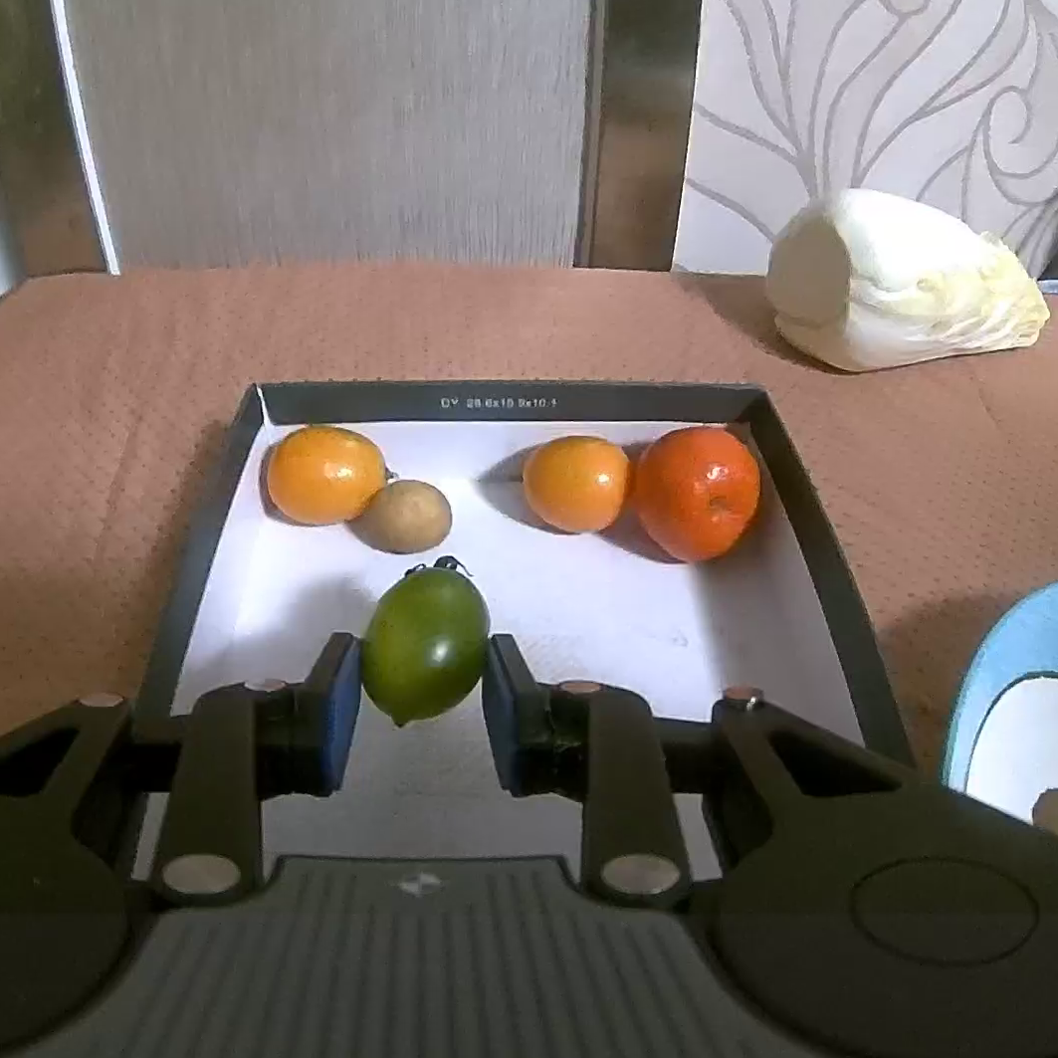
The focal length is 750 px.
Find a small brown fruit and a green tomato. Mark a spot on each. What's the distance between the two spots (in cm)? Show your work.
Small brown fruit: at (406, 516), depth ~ 22.4 cm
Green tomato: at (425, 646), depth ~ 14.4 cm
Difference in the image plane ~ 2.3 cm
Depth difference = 22.4 - 14.4 = 8.0 cm
Straight-line distance = sqrt(difference in the image plane**2 + depth difference**2) = sqrt(2.3**2 + 8.0**2) = 8.3 cm
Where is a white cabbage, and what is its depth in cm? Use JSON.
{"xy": [907, 283], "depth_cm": 26.2}
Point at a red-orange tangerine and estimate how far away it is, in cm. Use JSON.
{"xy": [702, 492], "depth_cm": 20.5}
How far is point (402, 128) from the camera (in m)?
0.364
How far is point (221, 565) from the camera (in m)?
0.206
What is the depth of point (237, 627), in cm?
21.2
